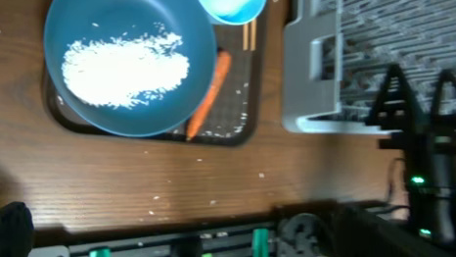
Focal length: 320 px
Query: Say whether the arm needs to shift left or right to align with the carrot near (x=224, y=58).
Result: right
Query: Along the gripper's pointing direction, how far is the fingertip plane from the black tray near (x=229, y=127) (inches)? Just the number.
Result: 13.0
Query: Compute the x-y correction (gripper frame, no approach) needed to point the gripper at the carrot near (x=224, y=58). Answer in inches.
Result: 2.2 to the right / 2.2 down
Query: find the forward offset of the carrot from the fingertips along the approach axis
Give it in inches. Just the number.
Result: 13.6
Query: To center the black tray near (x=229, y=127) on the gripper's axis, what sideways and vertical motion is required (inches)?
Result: 2.7 to the right / 6.1 down
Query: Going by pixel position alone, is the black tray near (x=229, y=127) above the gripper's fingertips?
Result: yes
